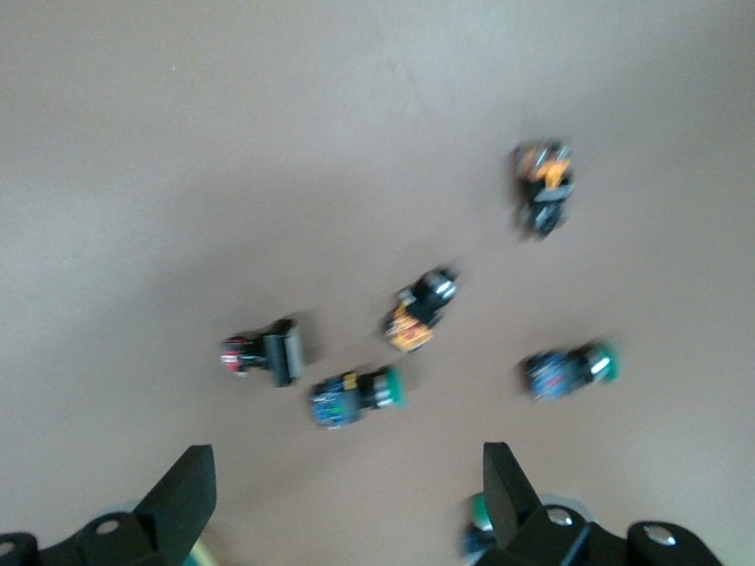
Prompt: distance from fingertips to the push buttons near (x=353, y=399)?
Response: 23.6 cm

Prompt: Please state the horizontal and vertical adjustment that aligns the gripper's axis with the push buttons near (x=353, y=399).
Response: 1.1 cm to the left, 6.6 cm down

